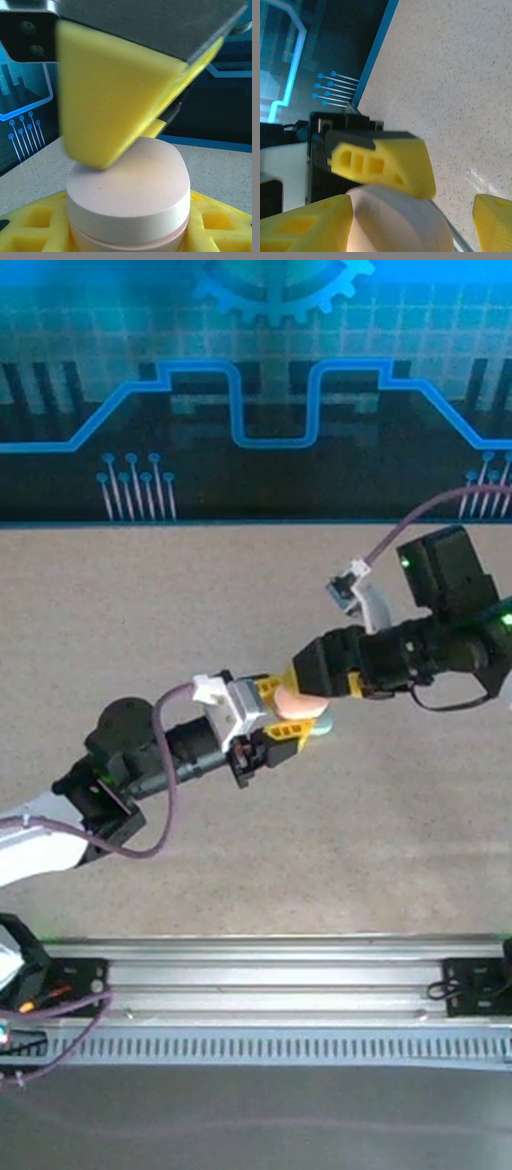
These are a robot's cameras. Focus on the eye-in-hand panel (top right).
the case near (398, 220) z distance from camera: 83 millimeters
